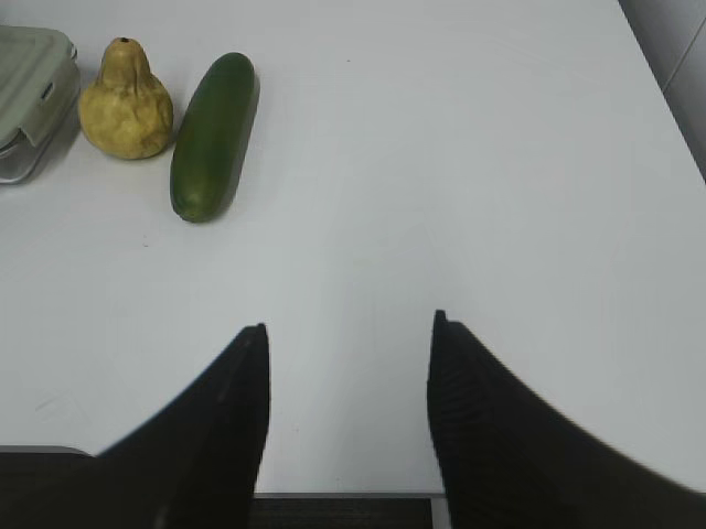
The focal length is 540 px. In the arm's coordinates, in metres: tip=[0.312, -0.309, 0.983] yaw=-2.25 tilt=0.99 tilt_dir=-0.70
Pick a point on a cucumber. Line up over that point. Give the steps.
Cucumber: at (213, 133)
Going straight down, the gripper lands at: (334, 497)
Error right in the picture ≈ -0.092 m
Error up in the picture ≈ 0.251 m
Picture right, in the arm's axes = (cos(yaw), sin(yaw)) = (cos(-2.25), sin(-2.25)) = (-0.628, -0.778)
Picture up, in the arm's axes = (-sin(yaw), cos(yaw)) = (0.778, -0.628)
Move = error right · picture right + error up · picture up = -0.092 · (-0.628, -0.778) + 0.251 · (0.778, -0.628) = (0.253, -0.086) m
New position = tip + move = (0.312, -0.309) + (0.253, -0.086) = (0.565, -0.395) m
Distance to move = √(0.253² + (-0.086)²) = 0.267 m
Lined up before moving (within 0.02 m)? 0.267 ≥ 0.02, so no
